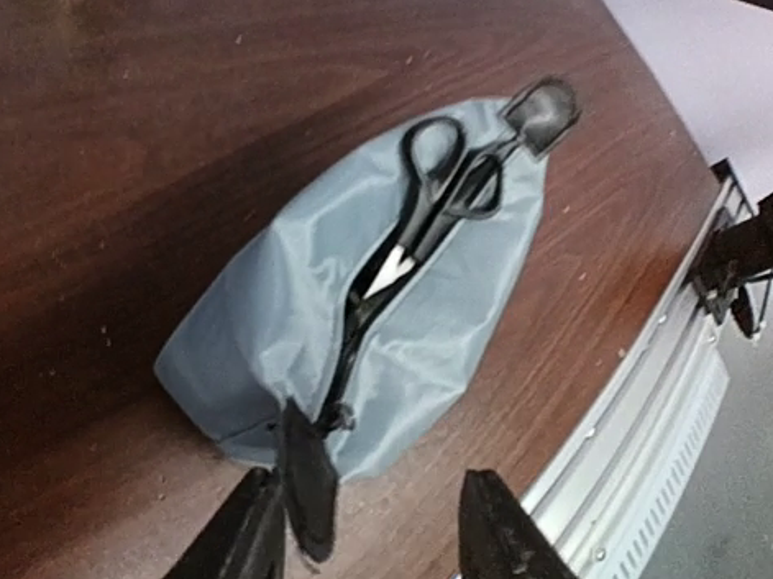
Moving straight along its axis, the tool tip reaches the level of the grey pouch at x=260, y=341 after 59 millimeters.
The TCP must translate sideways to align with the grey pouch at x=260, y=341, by 32 millimeters to the left.
